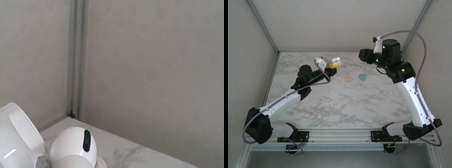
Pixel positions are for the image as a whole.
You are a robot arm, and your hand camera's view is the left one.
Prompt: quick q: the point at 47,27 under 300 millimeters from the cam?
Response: No.

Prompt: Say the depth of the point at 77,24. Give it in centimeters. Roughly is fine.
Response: 81 centimeters.

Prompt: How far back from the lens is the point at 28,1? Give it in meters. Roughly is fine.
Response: 0.66 meters.

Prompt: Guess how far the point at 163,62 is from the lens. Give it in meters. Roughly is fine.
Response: 0.75 meters.

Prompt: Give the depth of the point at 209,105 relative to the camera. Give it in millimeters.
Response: 716 millimeters.

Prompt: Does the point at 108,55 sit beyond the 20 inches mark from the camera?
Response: Yes.

